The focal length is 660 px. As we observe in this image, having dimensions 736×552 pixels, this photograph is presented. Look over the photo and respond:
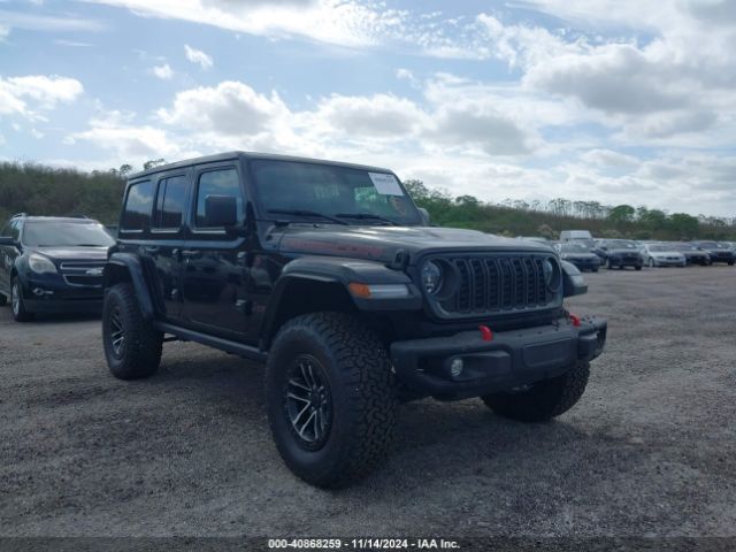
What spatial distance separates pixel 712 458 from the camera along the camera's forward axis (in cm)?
416

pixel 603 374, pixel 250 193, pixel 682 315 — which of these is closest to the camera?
pixel 250 193

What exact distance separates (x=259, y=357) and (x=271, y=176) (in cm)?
135

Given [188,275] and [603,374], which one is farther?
[603,374]

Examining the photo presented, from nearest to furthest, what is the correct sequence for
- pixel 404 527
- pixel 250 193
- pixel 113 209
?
pixel 404 527 → pixel 250 193 → pixel 113 209

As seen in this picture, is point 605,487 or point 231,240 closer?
point 605,487

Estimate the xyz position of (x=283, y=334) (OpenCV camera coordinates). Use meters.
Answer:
(-0.49, 0.34, 3.83)

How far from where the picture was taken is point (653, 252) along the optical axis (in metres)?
32.8

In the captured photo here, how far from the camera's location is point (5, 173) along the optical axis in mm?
40938

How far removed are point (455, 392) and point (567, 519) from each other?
2.70ft

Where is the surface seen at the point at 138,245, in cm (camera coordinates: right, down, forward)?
(-210, -28, 601)

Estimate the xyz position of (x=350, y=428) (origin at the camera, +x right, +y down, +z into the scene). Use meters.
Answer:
(-0.09, 0.78, 3.36)

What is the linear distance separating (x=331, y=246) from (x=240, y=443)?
4.83 feet

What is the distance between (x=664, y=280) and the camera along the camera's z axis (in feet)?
71.8

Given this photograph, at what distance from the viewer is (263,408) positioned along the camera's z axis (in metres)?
5.16

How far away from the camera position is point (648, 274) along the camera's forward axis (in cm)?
2589

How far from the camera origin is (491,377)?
11.5 ft

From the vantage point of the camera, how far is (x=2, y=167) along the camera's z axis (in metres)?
41.9

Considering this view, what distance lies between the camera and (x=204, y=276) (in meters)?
4.97

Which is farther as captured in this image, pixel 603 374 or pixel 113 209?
pixel 113 209

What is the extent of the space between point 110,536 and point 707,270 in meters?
31.0

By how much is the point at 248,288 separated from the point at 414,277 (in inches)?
54.9

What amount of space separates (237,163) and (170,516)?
2.53 m
